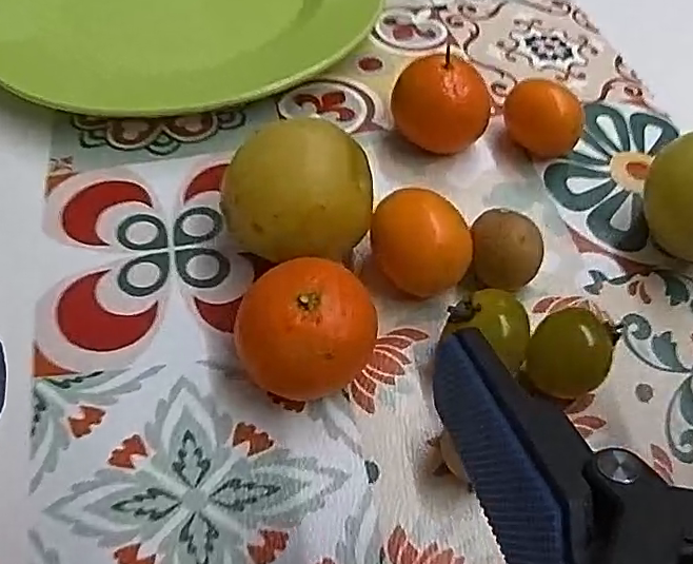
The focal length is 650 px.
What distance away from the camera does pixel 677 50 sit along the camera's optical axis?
32.7 centimetres

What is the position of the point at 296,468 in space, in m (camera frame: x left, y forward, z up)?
(0.013, 0.187, -0.055)

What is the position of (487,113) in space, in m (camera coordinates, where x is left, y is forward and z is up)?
(-0.058, 0.251, 0.065)

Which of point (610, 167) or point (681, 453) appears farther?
point (610, 167)

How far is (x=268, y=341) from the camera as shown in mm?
178

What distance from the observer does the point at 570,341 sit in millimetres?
190

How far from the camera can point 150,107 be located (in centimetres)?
23.9

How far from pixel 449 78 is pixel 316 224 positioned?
0.292 ft

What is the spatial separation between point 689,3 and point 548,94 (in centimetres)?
21.5

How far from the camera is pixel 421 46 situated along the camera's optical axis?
1.006 ft

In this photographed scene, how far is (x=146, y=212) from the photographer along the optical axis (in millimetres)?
236

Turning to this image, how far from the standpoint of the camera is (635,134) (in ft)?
0.921

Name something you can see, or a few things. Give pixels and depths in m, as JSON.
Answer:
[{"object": "brown round fruit", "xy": [506, 249], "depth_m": 0.210}, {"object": "large yellow-green apple", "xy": [297, 191], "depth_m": 0.193}, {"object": "empty green plate", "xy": [174, 1], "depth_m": 0.310}]

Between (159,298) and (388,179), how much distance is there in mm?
100

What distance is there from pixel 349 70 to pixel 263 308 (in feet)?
0.511

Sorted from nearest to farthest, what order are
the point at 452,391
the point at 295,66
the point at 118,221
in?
the point at 452,391 < the point at 118,221 < the point at 295,66

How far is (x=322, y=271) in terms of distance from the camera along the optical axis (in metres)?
0.186

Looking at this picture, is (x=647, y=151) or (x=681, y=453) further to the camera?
(x=647, y=151)
